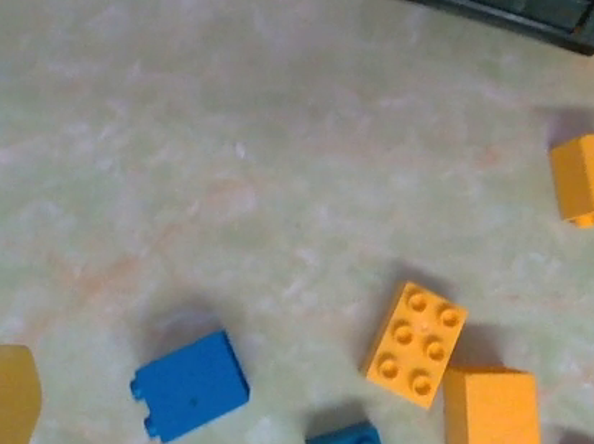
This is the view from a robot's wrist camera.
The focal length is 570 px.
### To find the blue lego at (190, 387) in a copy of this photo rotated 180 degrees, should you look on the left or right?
Right

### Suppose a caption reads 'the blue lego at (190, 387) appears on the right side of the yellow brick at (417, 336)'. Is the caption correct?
No

